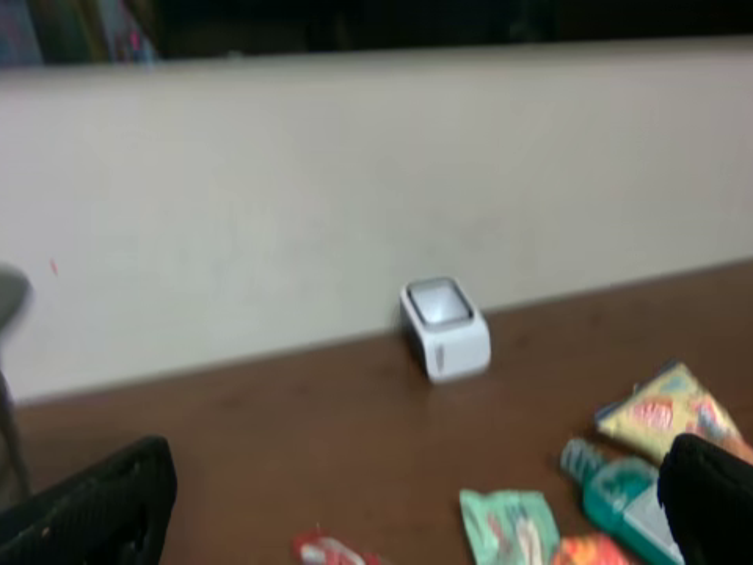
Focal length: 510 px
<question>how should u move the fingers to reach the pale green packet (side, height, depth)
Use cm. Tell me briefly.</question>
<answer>Shift 7.8cm to the right, 27.8cm down and 20.0cm forward.</answer>
